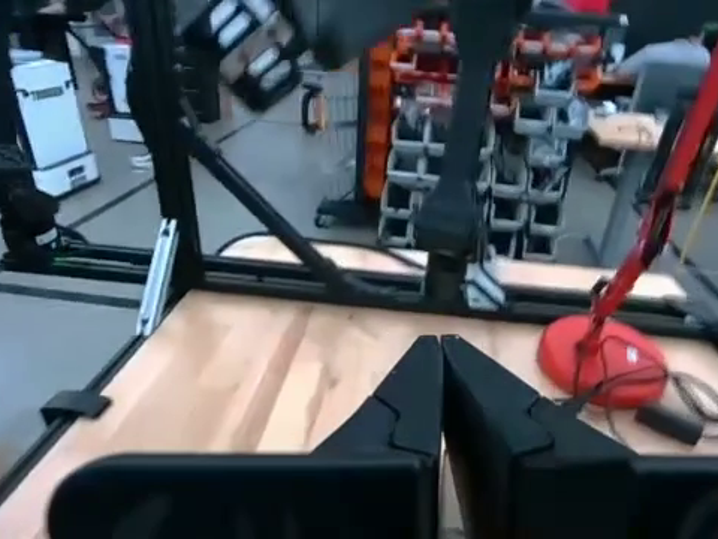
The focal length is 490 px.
**depth from camera for the point at <543, 178>
Report lengths in cm. Digits only.**
205

**Please compute the straight-line distance between the point at <512, 234> and the point at <277, 391>. Report lengths in cm. Digits only.**
184

**How far is the point at <694, 460> from where the picture was taken in cm? Digits only.**
3

**Which is closest to the camera between the point at <277, 391> and the point at <512, 234>?**
point at <277, 391>

